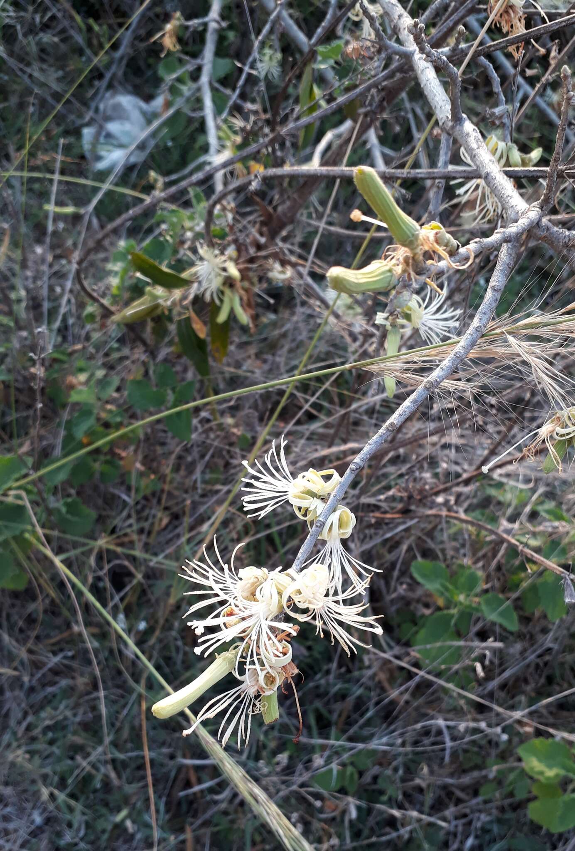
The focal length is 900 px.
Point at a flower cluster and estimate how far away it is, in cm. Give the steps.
Position in the image: (272, 600)
Opposite edges: (219, 733), (328, 470)
Apparent span = sqrt((328 - 219)^2 + (733 - 470)^2) = 285 px
Real span: about 8.7 cm
Distance = focal length * real span / apparent span = 900 * 8.7 / 285 = 27.5 cm
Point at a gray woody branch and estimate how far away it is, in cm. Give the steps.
Position in the image: (432, 379)
Opposite edges: (292, 568), (539, 207)
Apparent span = sqrt((539 - 292)^2 + (568 - 207)^2) = 437 px
Real span: about 13.2 cm
Distance = focal length * real span / apparent span = 900 * 13.2 / 437 = 27.2 cm
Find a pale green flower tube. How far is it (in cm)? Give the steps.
Position in the image: (195, 686)
Opposite edges: (156, 716), (237, 655)
Apparent span = sqrt((237 - 156)^2 + (716 - 655)^2) = 101 px
Real span: about 2.9 cm
Distance = focal length * real span / apparent span = 900 * 2.9 / 101 = 25.8 cm
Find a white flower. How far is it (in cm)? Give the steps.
Position in the image: (238, 608)
Opposite edges: (204, 549), (274, 658)
Apparent span = sqrt((274 - 204)^2 + (658 - 549)^2) = 130 px
Real span: about 3.9 cm
Distance = focal length * real span / apparent span = 900 * 3.9 / 130 = 27.0 cm
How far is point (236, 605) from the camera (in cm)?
27.3
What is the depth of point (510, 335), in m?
0.293
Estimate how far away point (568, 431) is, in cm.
30.4
